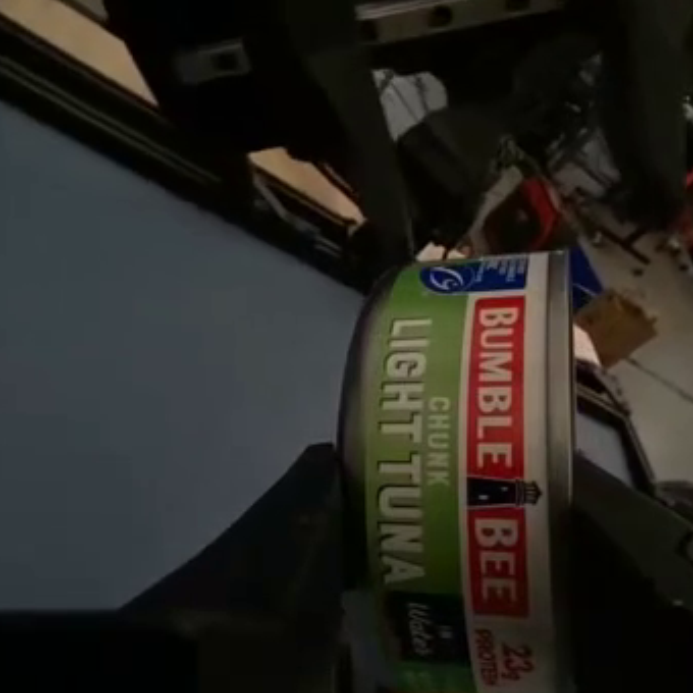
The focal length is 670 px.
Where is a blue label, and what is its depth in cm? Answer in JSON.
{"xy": [498, 274], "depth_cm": 9.7}
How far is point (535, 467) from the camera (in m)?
0.08
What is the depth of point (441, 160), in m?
0.51
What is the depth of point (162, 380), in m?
0.39
